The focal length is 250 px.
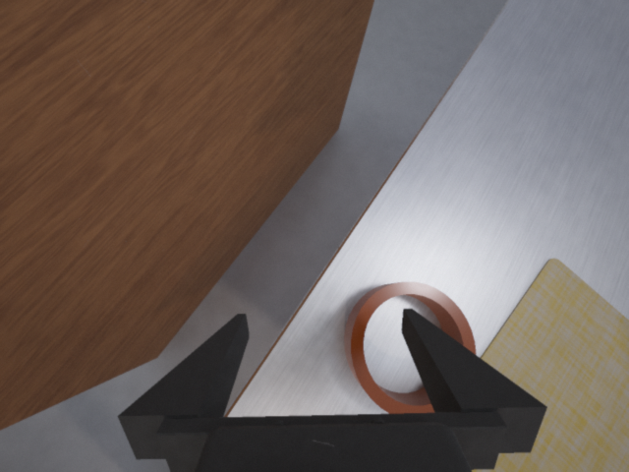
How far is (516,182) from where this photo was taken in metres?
0.253

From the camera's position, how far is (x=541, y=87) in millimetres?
284

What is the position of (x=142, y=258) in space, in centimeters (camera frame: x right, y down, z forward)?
(-28.9, 3.7, 42.6)

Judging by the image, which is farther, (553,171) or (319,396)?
(553,171)

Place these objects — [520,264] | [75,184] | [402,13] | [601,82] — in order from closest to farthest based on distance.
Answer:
[520,264] → [75,184] → [601,82] → [402,13]

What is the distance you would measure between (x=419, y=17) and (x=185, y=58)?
1.487m

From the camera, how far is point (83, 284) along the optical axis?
13.57 inches

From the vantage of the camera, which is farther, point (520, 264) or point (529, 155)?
point (529, 155)

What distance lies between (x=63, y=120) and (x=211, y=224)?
37.0cm

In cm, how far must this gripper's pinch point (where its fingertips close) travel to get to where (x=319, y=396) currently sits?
7.8

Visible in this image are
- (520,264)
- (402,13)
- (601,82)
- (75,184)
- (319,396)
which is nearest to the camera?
(319,396)

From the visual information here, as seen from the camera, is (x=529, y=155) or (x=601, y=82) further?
(x=601, y=82)

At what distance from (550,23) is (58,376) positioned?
87.6cm

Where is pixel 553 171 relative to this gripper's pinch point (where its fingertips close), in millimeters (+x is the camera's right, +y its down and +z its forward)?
(240, -120, 102)

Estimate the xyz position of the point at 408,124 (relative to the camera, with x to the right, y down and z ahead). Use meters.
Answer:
(0.412, -0.489, 1.108)

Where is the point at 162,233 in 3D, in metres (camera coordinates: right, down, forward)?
(-0.260, -0.004, 0.432)

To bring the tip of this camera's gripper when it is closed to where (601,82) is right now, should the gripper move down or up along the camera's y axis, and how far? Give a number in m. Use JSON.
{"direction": "up", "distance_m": 0.233}

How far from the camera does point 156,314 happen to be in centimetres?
61.0

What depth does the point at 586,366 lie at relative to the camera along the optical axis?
21.5 centimetres

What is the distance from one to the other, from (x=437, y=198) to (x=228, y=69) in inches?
12.32

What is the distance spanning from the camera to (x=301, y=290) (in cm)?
90.6

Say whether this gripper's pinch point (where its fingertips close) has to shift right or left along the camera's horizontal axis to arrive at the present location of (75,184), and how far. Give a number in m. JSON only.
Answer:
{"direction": "left", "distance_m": 0.246}

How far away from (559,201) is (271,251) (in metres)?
0.793

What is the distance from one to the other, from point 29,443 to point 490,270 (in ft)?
4.122

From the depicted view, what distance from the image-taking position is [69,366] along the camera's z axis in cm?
43.0

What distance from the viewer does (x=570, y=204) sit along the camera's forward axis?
0.252 m

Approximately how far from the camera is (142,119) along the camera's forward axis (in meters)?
0.275
